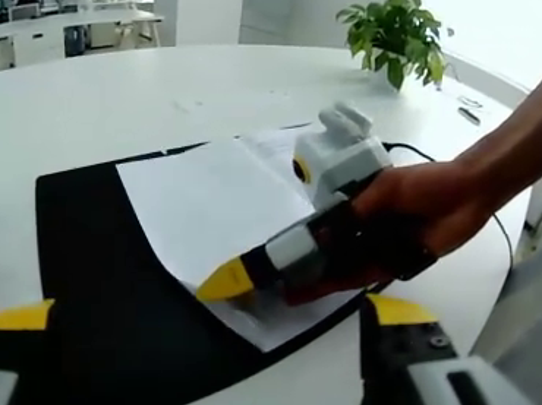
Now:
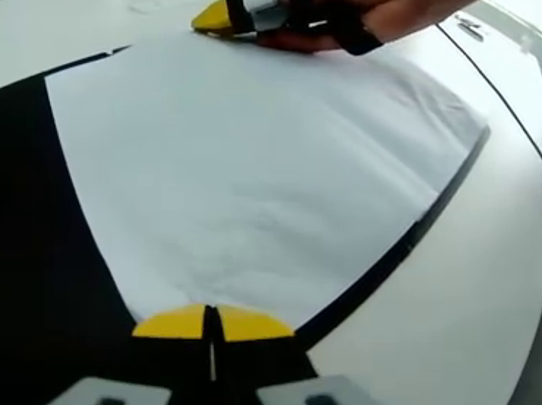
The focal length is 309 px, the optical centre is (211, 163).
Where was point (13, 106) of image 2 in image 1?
[94, 187]
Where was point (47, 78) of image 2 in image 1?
[118, 166]
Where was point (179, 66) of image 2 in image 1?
[218, 173]
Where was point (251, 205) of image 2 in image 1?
hidden
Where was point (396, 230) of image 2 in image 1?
[350, 294]
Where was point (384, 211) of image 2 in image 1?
hidden
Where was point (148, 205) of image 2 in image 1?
[202, 271]
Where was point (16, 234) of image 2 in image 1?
[115, 282]
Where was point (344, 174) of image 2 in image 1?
hidden
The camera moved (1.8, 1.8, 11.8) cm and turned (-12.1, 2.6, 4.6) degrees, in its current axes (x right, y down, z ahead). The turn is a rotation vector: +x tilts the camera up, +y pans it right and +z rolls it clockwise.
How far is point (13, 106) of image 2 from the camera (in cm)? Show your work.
Same point in image 1: (94, 187)
Lens distortion: too large to triangulate
Depth by eye ≈ 23.4 cm
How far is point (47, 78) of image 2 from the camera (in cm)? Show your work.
Same point in image 1: (118, 166)
Lens distortion: too large to triangulate
Depth by eye ≈ 26.7 cm
